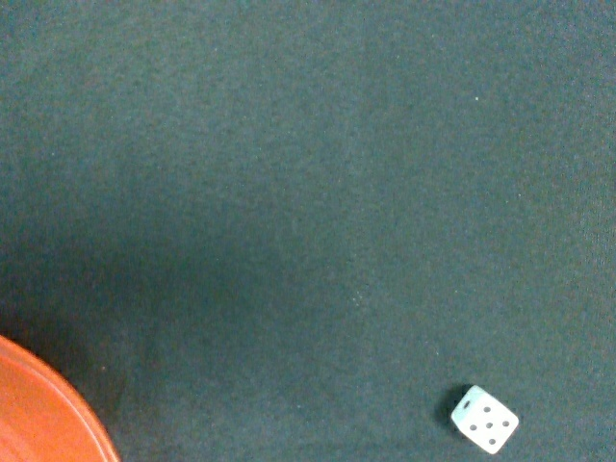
What's the distance to the flat red plate at (43, 408) from the camera position (cm)? Answer in JSON. Answer: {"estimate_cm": 22.7}
How far apart are the surface at (93, 382) and the flat red plate at (43, 408) in real space, point to point (cm)? Answer in JSON. Answer: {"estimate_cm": 2.0}
Q: distance between the surface at (585, 428) and the surface at (17, 295) (cm)? Answer in JSON. Answer: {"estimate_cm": 22.7}
How far is the surface at (93, 382) from me, looking through this camera (cm)? Answer in JSON. Answer: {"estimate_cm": 23.1}
Would you say the surface at (52, 121) sits under 40 centimetres away from the camera? Answer in JSON. Answer: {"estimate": true}
does the surface at (585, 428) sit further than 50 centimetres away from the lens
Answer in JSON. Answer: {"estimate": false}
How far away from the viewer does the surface at (520, 220) sit (cm)? Answer in JSON. Answer: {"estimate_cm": 22.9}
